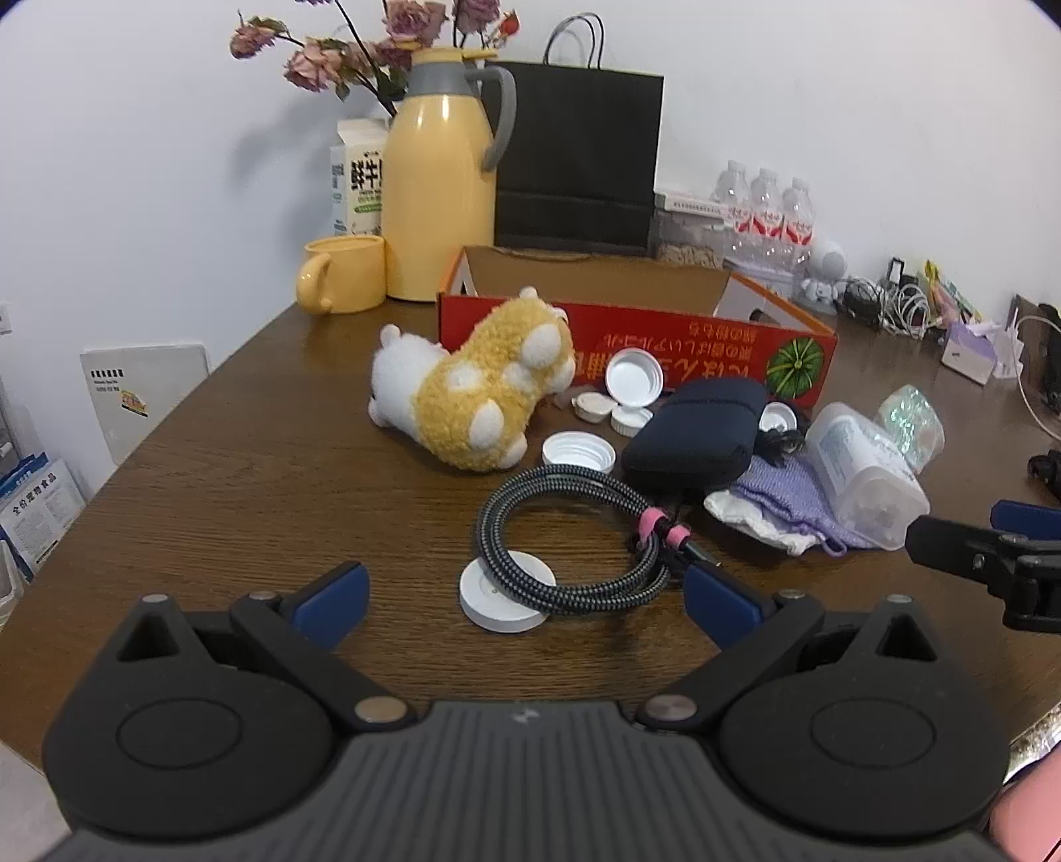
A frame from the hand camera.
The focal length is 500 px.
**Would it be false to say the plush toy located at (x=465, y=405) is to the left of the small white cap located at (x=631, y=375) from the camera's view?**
no

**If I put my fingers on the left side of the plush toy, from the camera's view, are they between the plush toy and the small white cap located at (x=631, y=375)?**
no

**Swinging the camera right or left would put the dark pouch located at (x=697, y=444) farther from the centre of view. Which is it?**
left

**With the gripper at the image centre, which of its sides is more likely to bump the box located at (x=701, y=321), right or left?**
right

